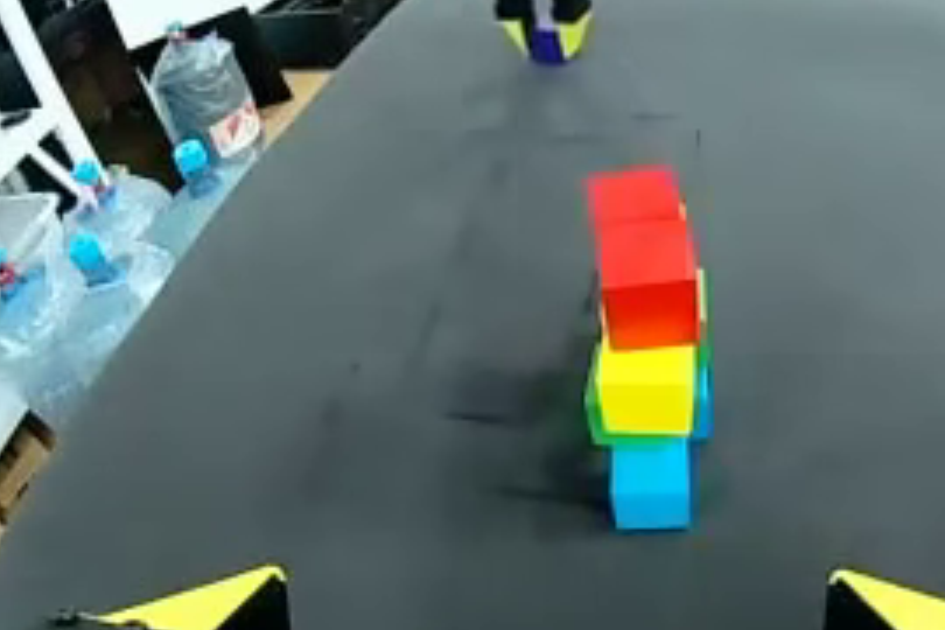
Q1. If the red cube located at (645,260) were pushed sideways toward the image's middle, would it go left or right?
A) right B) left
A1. B

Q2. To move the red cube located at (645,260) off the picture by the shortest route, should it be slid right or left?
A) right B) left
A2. A

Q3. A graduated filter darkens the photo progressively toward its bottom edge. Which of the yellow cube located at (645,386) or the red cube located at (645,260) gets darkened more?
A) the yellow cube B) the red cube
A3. A

